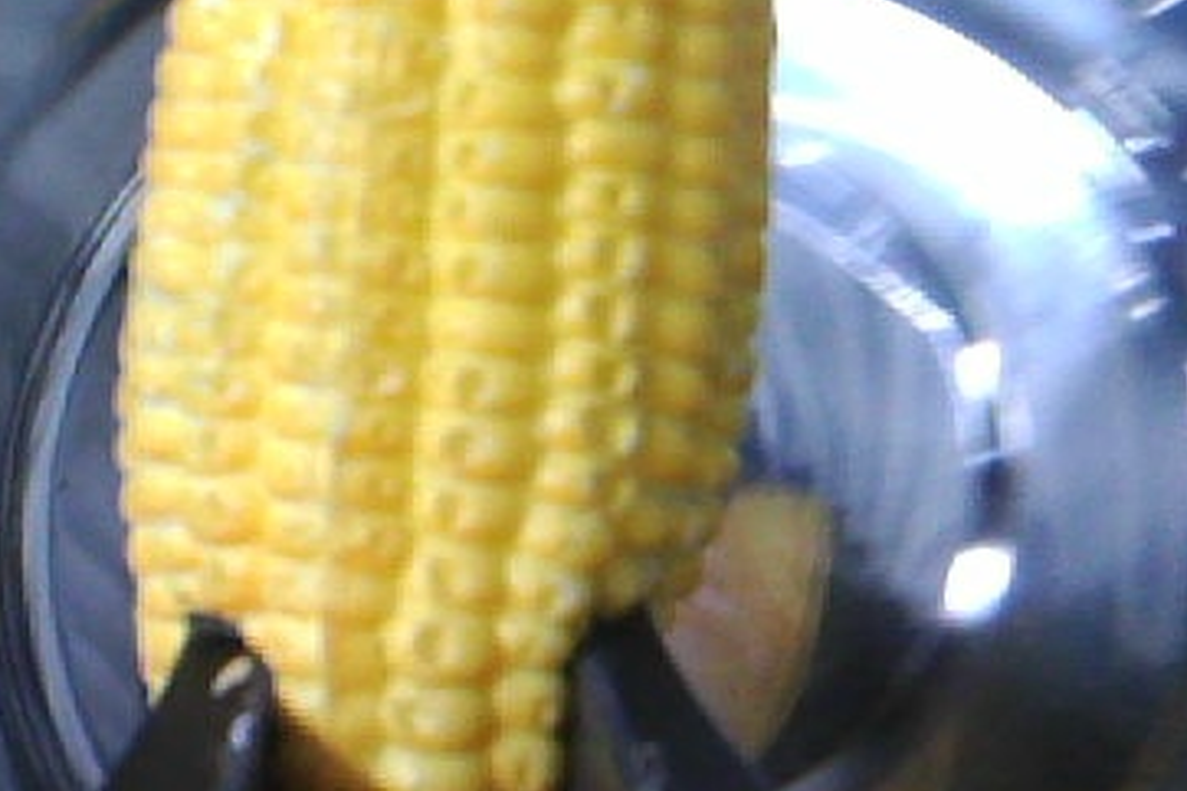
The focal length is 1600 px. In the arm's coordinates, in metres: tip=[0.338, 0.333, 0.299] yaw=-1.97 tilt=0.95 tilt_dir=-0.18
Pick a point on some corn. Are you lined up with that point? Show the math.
Corn: pixel (437, 362)
Spot straight below the gripper: (383, 724)
Error right in the picture ≈ 0.013 m
Error up in the picture ≈ 0.012 m
Picture right, in the arm's axes = (cos(yaw), sin(yaw)) = (cos(-1.97), sin(-1.97)) = (-0.389, -0.921)
Picture up, in the arm's axes = (-sin(yaw), cos(yaw)) = (0.921, -0.389)
Move = error right · picture right + error up · picture up = 0.013 · (-0.389, -0.921) + 0.012 · (0.921, -0.389) = (0.006, -0.017) m
New position = tip + move = (0.338, 0.333) + (0.006, -0.017) = (0.344, 0.316) m
Distance to move = √(0.006² + (-0.017)²) = 0.018 m
Lined up (within 0.02 m)? 0.018 < 0.02, so yes
